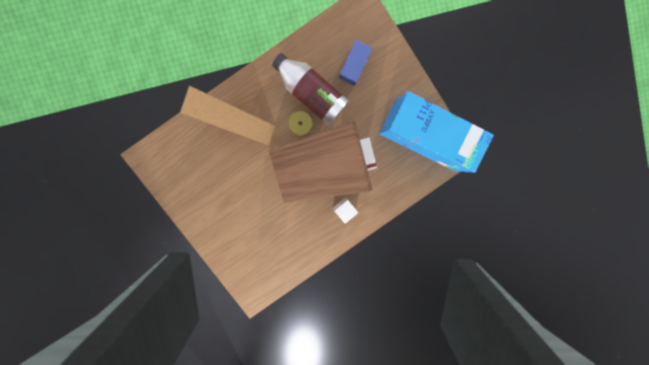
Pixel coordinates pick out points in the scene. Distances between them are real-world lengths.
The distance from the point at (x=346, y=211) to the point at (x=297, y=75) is 267 mm.
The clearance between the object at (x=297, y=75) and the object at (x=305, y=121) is 12 mm.
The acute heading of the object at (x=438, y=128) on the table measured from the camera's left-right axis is 25°.
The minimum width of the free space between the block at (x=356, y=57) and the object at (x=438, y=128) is 87 mm.
